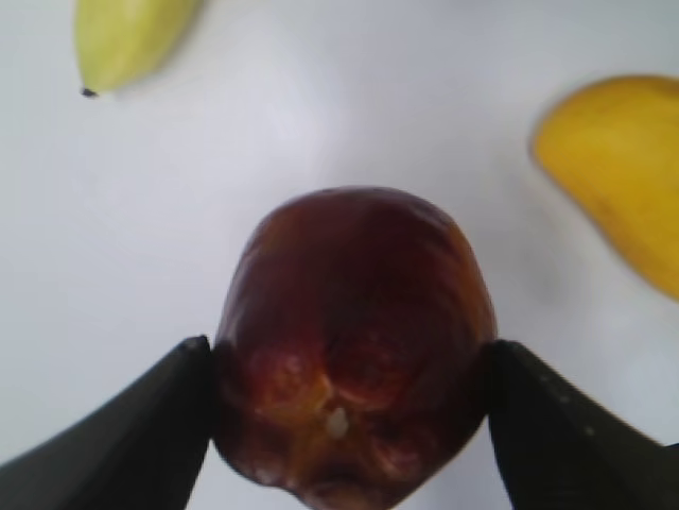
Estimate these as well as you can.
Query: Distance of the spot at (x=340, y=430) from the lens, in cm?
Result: 9 cm
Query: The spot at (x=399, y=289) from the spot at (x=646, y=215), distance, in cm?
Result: 12 cm
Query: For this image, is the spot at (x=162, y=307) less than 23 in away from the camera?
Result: Yes
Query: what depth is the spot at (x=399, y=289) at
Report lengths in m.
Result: 0.10 m
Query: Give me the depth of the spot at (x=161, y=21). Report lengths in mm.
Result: 184 mm
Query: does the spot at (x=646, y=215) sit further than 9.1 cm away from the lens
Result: Yes
